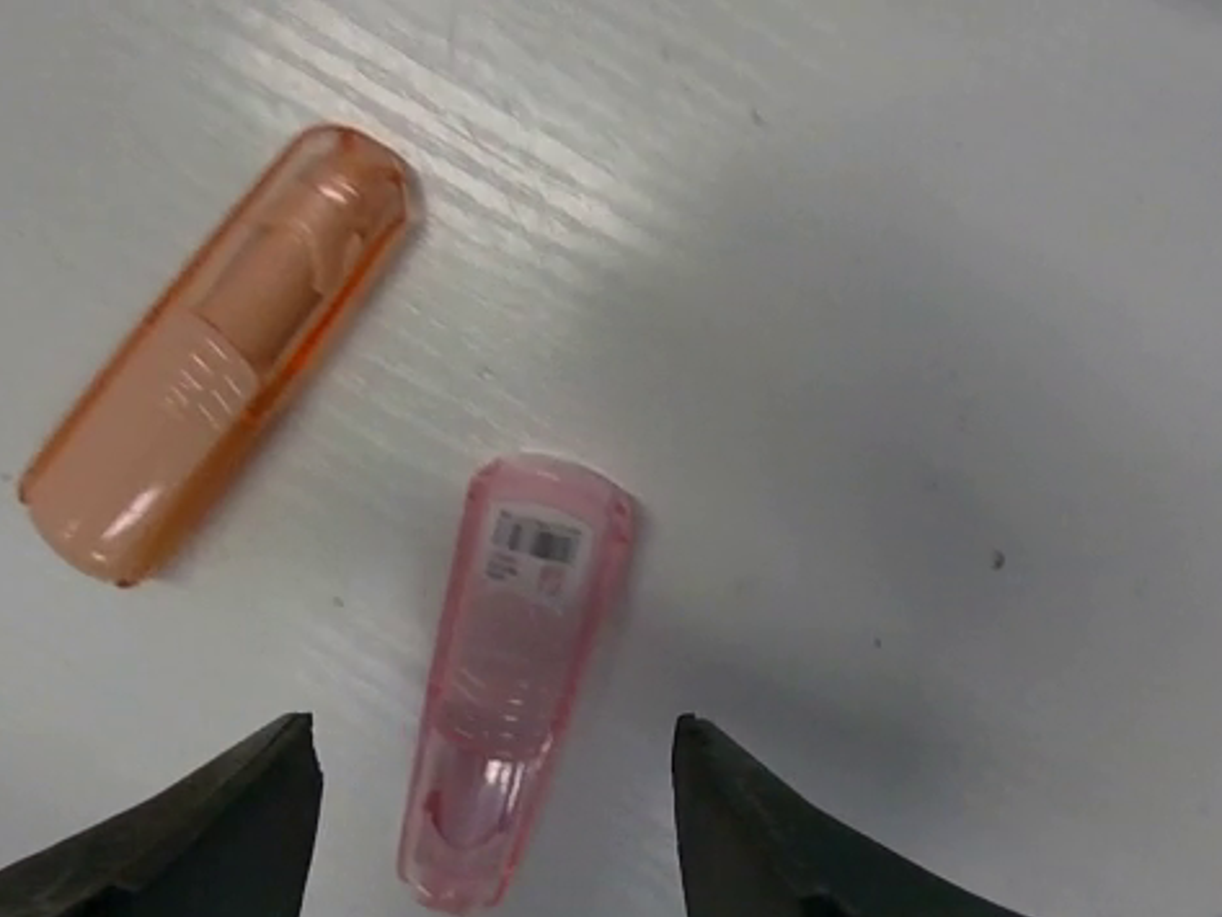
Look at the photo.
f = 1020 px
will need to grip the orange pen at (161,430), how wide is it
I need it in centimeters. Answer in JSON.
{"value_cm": 2.5}

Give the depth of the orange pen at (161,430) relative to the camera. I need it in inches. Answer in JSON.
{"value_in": 6.4}

